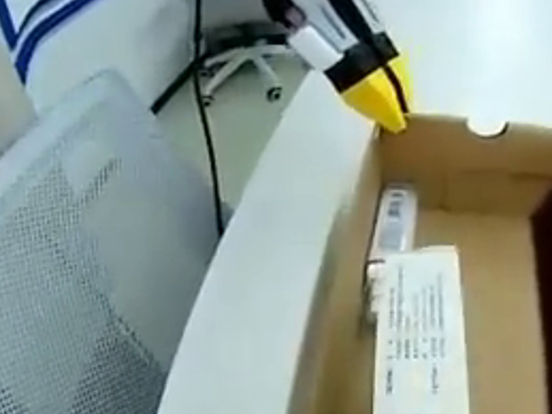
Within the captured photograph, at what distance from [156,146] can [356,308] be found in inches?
7.94

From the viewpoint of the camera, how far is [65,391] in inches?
10.51

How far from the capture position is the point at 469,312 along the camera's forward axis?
271 mm

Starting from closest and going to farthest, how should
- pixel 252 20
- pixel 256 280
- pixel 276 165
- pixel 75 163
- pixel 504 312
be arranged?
1. pixel 504 312
2. pixel 75 163
3. pixel 256 280
4. pixel 276 165
5. pixel 252 20

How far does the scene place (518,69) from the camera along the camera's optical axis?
19.97 inches

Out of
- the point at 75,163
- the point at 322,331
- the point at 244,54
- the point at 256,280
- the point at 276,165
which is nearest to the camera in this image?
the point at 322,331

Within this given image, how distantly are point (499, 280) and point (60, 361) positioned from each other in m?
0.31

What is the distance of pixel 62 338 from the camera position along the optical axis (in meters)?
0.28

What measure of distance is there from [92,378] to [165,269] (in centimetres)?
10.0

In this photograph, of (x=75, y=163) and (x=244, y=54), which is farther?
(x=244, y=54)

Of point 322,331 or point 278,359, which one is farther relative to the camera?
point 278,359

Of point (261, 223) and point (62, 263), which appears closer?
point (62, 263)

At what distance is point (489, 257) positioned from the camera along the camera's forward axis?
0.30 meters

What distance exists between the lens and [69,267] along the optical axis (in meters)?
0.29

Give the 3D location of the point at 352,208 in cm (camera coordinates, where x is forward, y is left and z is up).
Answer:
(24.9, -4.3, -0.1)

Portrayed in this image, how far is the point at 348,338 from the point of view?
0.799 feet

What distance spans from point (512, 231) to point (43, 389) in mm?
363

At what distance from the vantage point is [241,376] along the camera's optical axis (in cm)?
27.9

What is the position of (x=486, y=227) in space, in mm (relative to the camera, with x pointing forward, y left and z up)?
(321, -162, -13)

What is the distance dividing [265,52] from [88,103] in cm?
202.5

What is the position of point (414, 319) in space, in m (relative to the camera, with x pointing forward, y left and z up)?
(0.122, -0.040, -0.032)

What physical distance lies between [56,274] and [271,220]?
0.18 metres

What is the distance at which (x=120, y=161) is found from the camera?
1.062 ft
